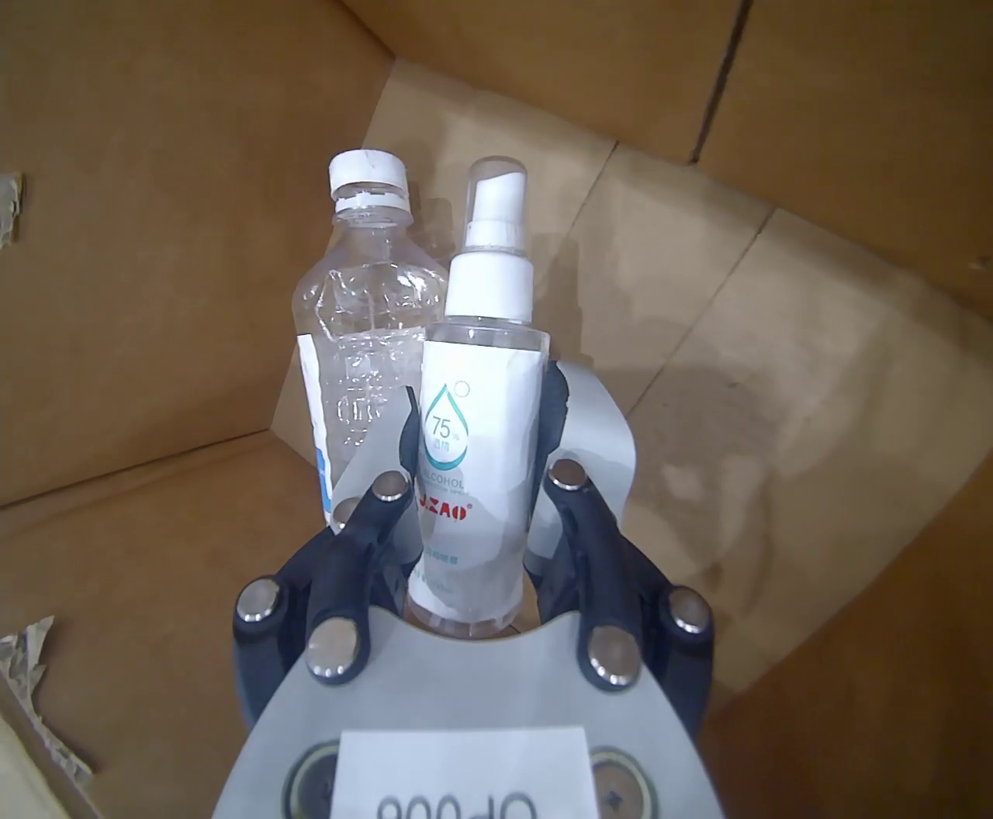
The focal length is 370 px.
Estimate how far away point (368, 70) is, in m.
0.153
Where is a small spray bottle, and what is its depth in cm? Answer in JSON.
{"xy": [484, 359], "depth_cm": 10.0}
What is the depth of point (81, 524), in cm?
14.2
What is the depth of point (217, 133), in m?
0.122
